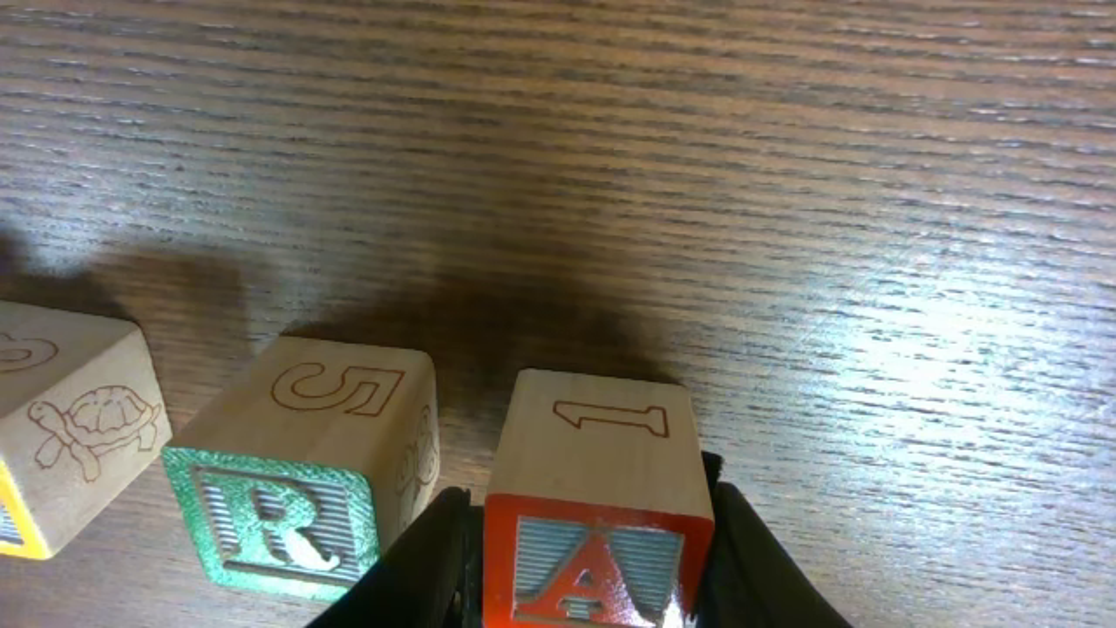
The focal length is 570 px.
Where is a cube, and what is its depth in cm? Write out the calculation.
Pixel: (82, 416)
Edge pixels: (85, 316), (85, 525)
Span in pixels = 525 − 316 = 209 px
Actual span ≈ 3.7 cm
Distance = focal length × actual span ÷ span in pixels = 570 × 3.7 ÷ 209 = 10.1 cm
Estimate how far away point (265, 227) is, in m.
0.093
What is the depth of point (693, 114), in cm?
7.8
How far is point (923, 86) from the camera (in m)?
0.073
